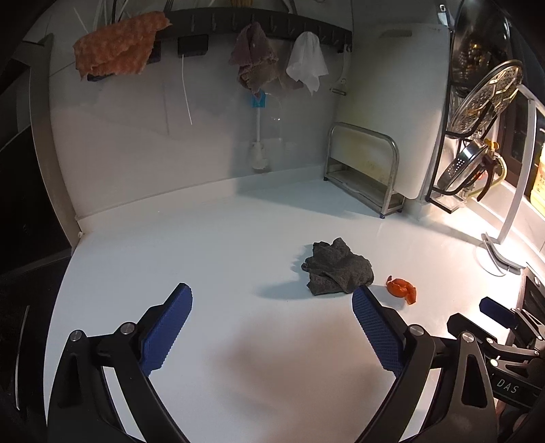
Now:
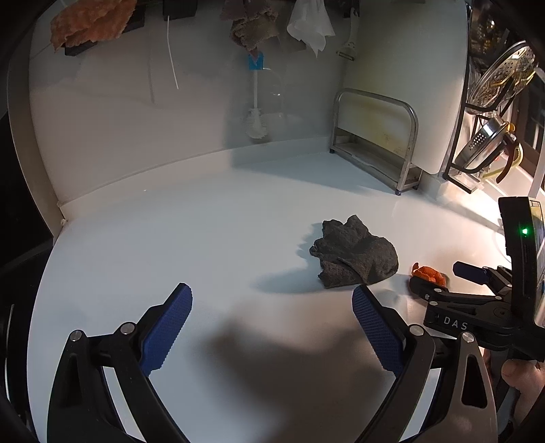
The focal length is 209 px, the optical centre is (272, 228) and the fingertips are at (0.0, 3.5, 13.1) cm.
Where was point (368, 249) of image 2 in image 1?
[347, 264]
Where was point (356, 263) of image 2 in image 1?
[336, 275]
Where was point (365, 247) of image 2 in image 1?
[345, 263]
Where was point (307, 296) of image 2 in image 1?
[298, 302]
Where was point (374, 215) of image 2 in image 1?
[358, 237]
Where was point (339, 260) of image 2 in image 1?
[323, 273]
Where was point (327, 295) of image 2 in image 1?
[315, 301]
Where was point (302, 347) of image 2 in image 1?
[295, 348]
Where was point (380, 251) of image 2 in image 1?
[357, 266]
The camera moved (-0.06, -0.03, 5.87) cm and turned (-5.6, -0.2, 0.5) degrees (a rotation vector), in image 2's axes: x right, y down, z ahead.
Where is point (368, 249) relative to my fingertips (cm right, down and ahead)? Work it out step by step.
In image 1: (347, 264)
Lens distortion: too large to triangulate
Estimated depth ≈ 19.4 cm
Right of the camera ≈ 9.6 cm
Down from the camera ≈ 2.1 cm
From the fingertips = (right, down, depth) − fingertips = (9.6, 2.1, 19.4) − (0.0, 3.5, 13.1) = (9.6, -1.4, 6.3) cm
Between the fingers? no
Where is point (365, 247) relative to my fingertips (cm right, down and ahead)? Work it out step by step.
In image 1: (345, 263)
Lens distortion: too large to triangulate
Estimated depth ≈ 20.0 cm
Right of the camera ≈ 9.6 cm
Down from the camera ≈ 2.0 cm
From the fingertips = (right, down, depth) − fingertips = (9.6, 2.0, 20.0) − (0.0, 3.5, 13.1) = (9.6, -1.5, 6.9) cm
Between the fingers? no
